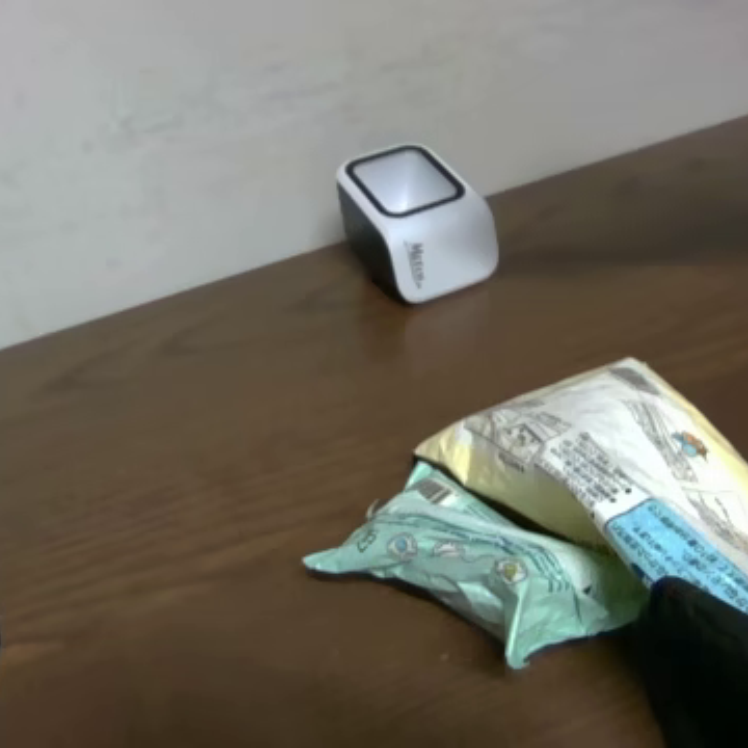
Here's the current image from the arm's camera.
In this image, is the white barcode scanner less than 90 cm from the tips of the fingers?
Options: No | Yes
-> Yes
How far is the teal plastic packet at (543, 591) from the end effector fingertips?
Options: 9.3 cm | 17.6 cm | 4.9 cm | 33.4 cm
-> 17.6 cm
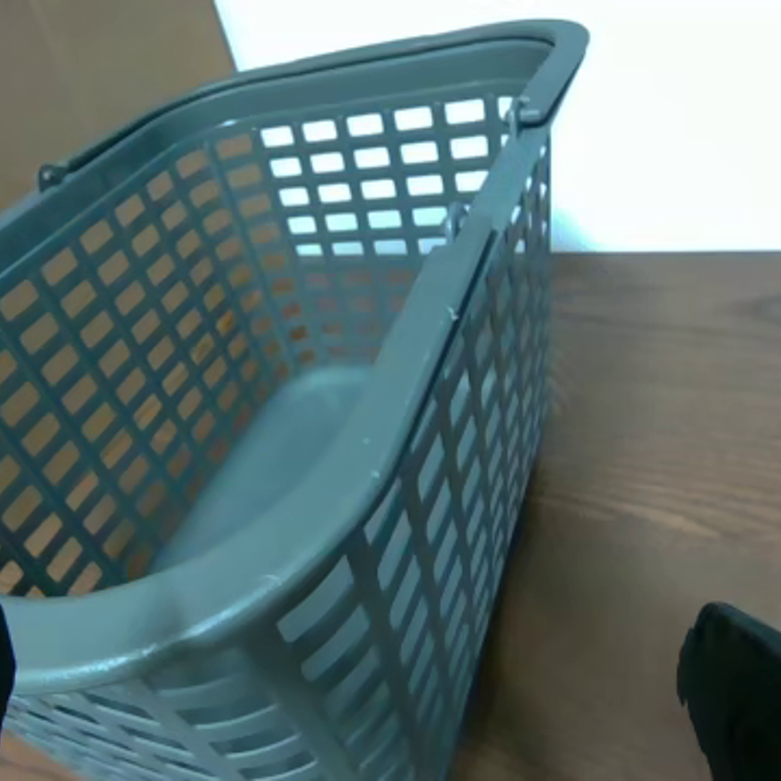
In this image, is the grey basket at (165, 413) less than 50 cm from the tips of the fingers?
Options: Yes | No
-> Yes
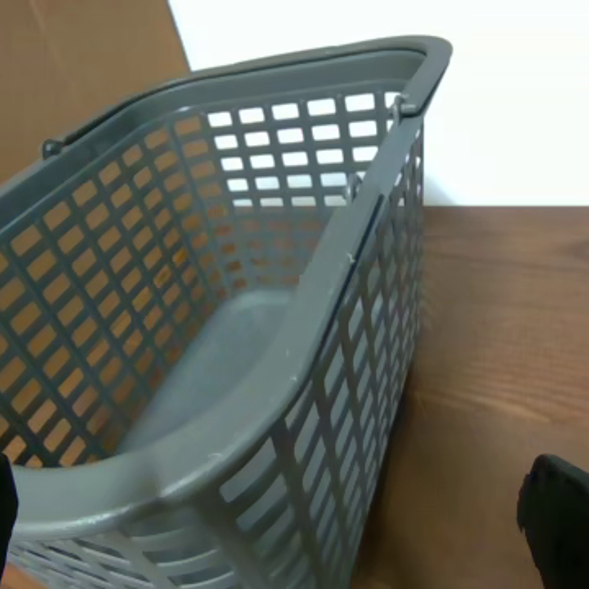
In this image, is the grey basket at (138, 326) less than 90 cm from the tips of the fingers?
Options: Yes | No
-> Yes
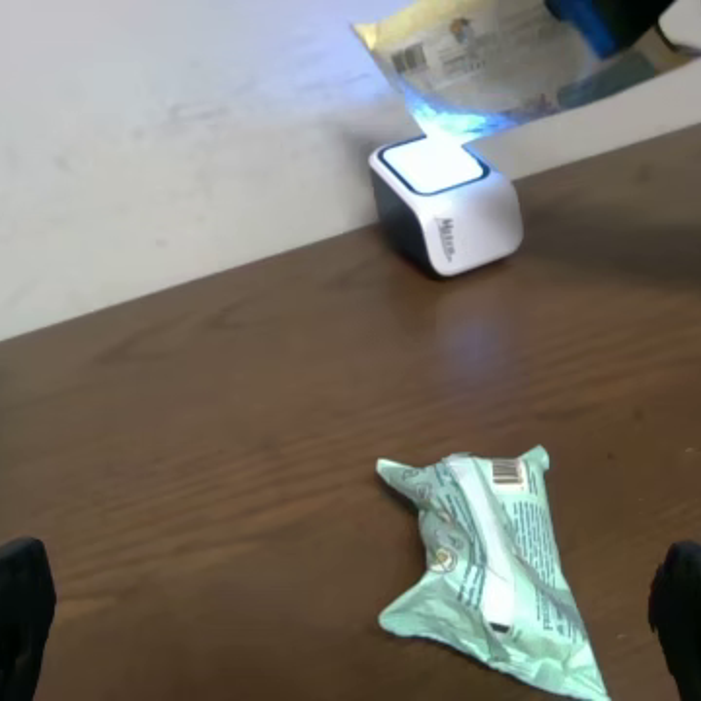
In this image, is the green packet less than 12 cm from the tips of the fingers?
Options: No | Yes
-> No
